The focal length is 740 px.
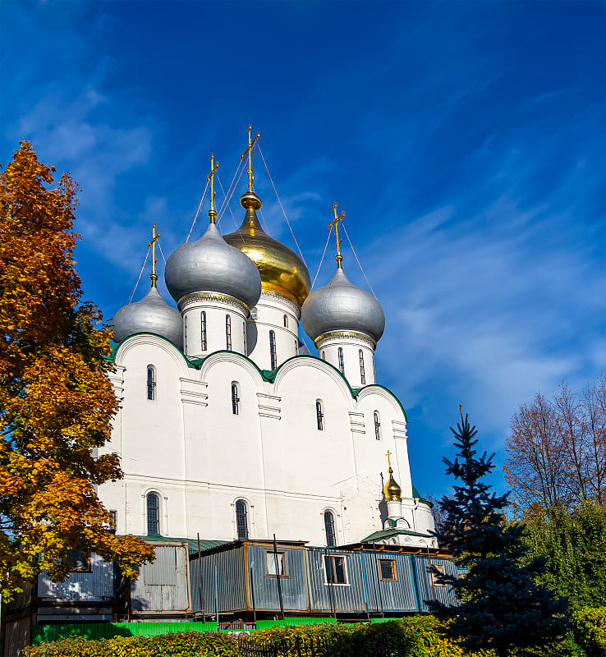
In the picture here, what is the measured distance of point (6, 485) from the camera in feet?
35.3

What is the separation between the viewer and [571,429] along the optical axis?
29109mm

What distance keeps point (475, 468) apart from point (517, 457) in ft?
62.5

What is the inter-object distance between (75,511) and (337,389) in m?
18.2

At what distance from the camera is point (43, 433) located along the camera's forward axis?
11.8 meters

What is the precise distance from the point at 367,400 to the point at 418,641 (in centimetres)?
1521

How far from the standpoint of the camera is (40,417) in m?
11.6

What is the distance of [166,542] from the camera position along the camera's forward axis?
1923cm

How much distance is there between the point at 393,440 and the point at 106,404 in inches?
739

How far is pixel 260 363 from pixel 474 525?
19.6m

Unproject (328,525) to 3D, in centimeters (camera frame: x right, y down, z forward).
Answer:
(88, 689, 2598)

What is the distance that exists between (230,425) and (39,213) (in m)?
13.1

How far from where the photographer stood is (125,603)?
17.4m

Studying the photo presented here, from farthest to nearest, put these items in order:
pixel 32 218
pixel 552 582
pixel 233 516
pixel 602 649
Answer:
pixel 233 516 → pixel 552 582 → pixel 602 649 → pixel 32 218

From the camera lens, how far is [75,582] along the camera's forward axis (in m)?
16.7

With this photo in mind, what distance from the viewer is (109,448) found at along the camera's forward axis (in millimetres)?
21969

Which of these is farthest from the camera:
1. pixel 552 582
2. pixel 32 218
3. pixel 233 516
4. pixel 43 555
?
pixel 233 516

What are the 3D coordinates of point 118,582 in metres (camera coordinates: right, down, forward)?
(-4.38, 6.04, 17.62)

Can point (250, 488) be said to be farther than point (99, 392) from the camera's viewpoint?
Yes

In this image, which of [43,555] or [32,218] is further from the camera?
[32,218]

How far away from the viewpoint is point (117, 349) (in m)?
23.5

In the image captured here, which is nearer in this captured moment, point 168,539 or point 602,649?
point 602,649

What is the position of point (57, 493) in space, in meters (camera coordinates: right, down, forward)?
(-3.62, 2.43, 10.91)
